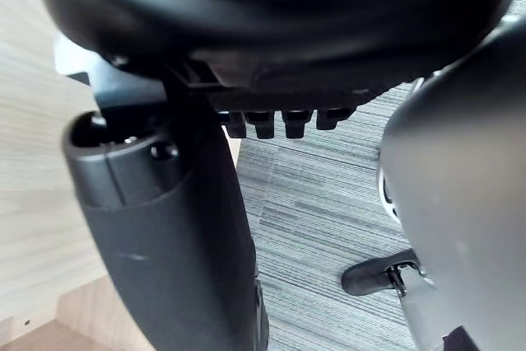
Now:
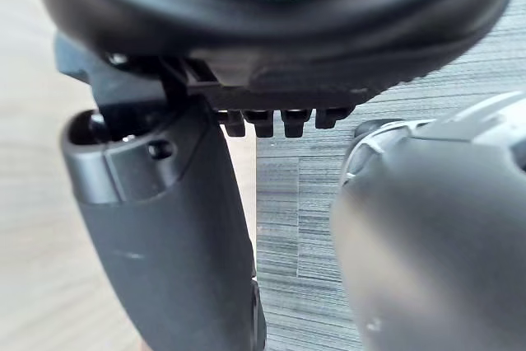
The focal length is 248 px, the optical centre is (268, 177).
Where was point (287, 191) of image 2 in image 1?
[258, 178]
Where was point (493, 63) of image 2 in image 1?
hidden
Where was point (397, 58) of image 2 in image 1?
on the gripper
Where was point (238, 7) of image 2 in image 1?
on the gripper
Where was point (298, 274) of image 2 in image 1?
hidden
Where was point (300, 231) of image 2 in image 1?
[260, 221]
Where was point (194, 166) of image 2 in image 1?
on the gripper
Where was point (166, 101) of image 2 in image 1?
on the gripper
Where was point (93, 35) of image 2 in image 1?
on the gripper
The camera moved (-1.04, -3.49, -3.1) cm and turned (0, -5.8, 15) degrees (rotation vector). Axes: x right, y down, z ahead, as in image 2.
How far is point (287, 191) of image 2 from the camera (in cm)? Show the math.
Same point in image 1: (258, 178)
Lens distortion: small
Without the rotation = (258, 178) rotated by (0, 5.8, -15) degrees = (283, 177)
Parallax in y = 177 - 191 = -14 px
Pixels from centre = 177 - 177 = 0 px
Depth = (focal length × move down - pixels from centre × move ahead) / parallax = (248 × (-3.49) - 0 × (-3.1)) / (-14) = (-865.52 - 0) / (-14) = -865.52 / (-14) = 61.8 cm
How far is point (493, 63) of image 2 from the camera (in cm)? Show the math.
Same point in image 1: hidden, so can't triangulate
Depth ≈ 46.8 cm
